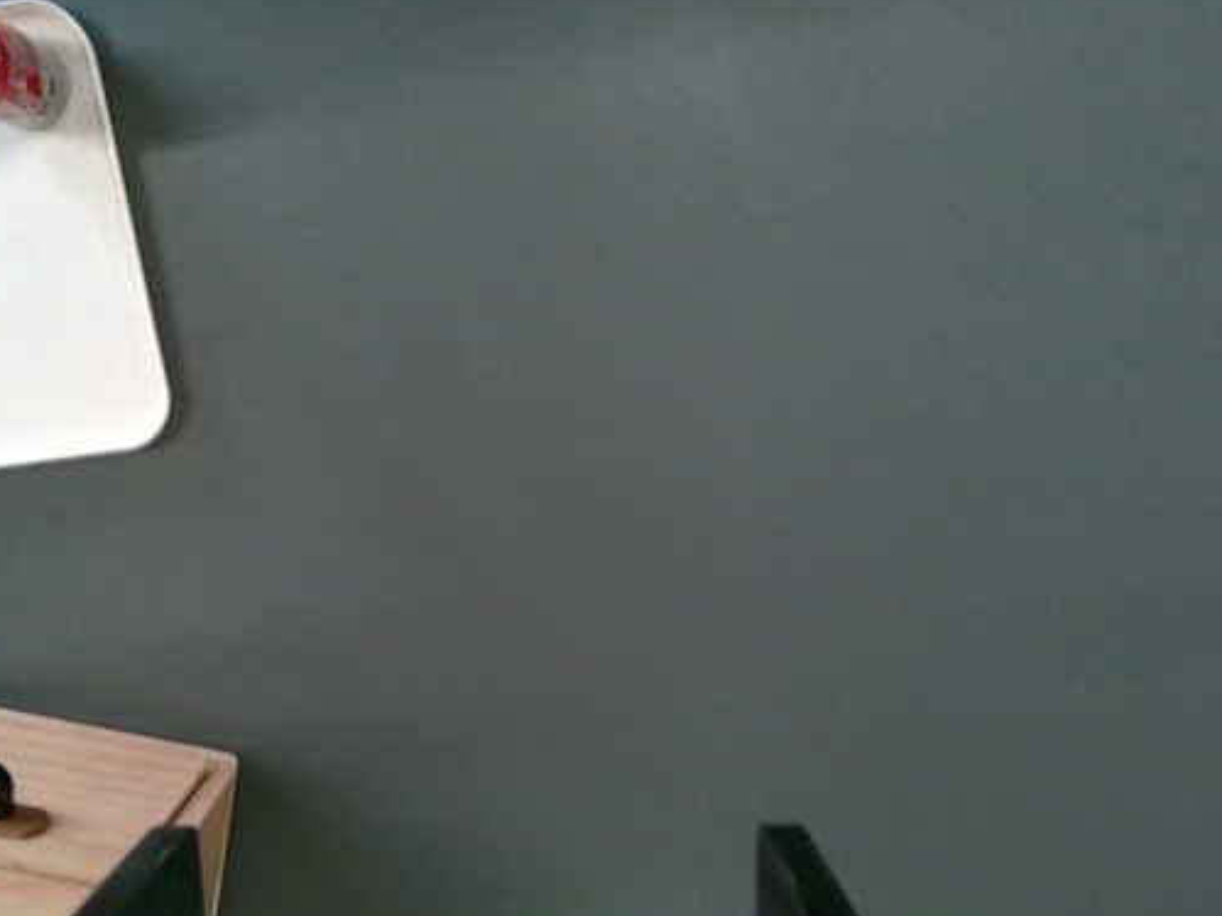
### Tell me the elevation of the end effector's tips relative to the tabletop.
469 mm.

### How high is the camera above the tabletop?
608 mm.

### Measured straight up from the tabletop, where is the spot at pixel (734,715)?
0 mm.

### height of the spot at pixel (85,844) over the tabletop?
126 mm.

